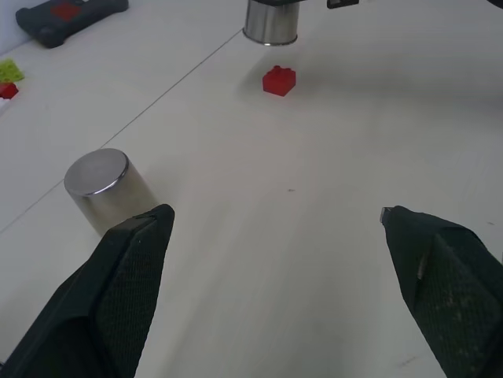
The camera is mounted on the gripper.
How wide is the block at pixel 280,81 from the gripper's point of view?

3.8 cm

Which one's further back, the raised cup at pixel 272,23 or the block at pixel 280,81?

the block

